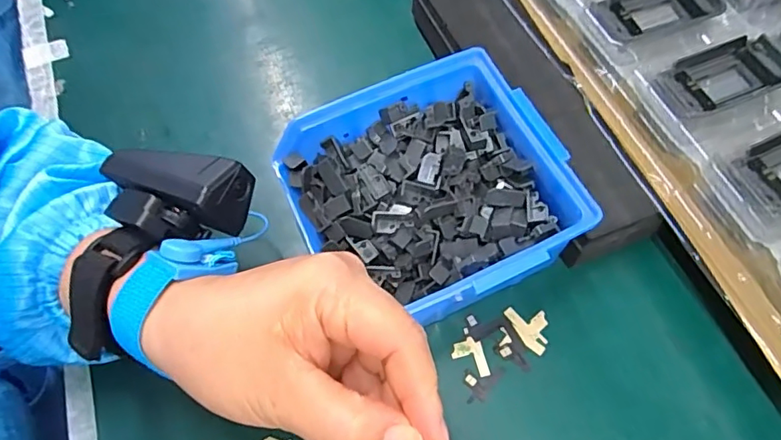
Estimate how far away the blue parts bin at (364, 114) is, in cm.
28.9
